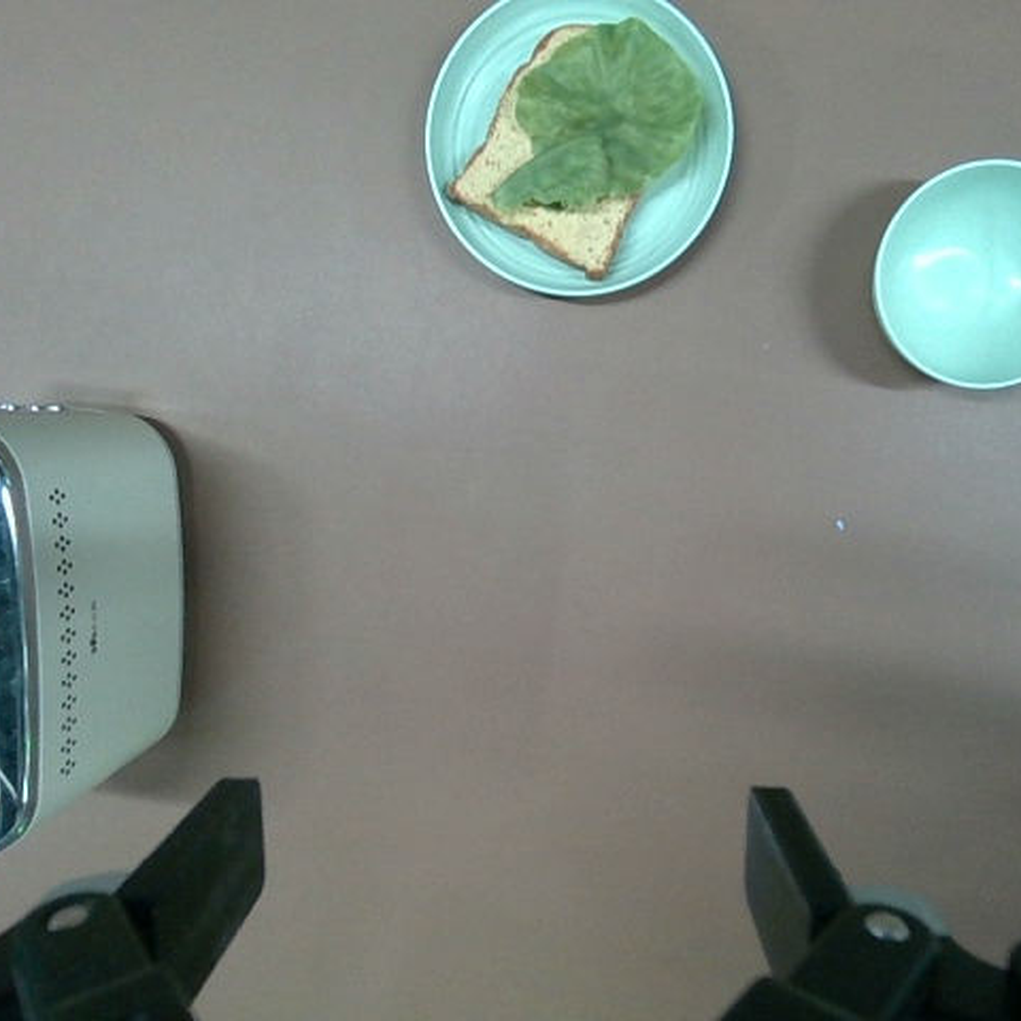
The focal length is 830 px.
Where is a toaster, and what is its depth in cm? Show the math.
Position in the image: (24, 520)
Edge pixels: (26, 405), (26, 830)
Apparent size = 830 - 405 = 425 px
Physical size ≈ 24.3 cm
Distance from the camera = focal length * physical size / apparent size = 830 * 24.3 / 425 = 47.5 cm
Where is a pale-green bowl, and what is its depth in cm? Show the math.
Position in the image: (988, 275)
Edge pixels: (990, 160), (990, 388)
Apparent size = 388 - 160 = 228 px
Physical size ≈ 13.6 cm
Distance from the camera = focal length * physical size / apparent size = 830 * 13.6 / 228 = 49.5 cm
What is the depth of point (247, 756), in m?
0.616
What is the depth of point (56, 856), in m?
0.637
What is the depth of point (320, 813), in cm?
61.7
